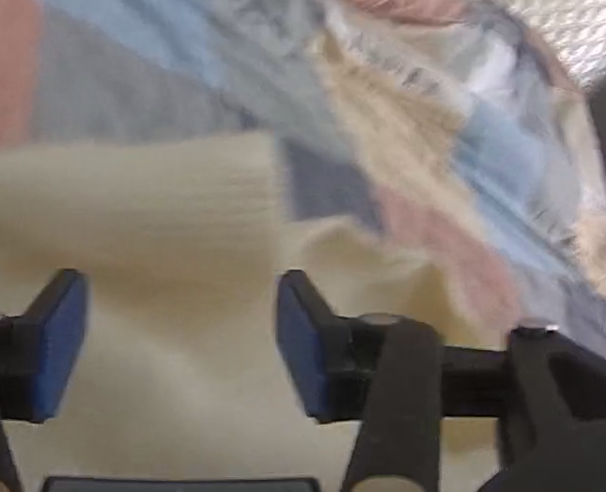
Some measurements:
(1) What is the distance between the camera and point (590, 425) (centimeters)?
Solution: 7.6 cm
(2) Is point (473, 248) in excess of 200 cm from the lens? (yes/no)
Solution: no
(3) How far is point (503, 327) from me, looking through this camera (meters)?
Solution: 0.680 m
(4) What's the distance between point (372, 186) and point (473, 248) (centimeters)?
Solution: 17.3 cm
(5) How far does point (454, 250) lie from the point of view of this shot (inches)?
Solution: 27.2 in
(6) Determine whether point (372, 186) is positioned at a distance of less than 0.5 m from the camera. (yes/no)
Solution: no
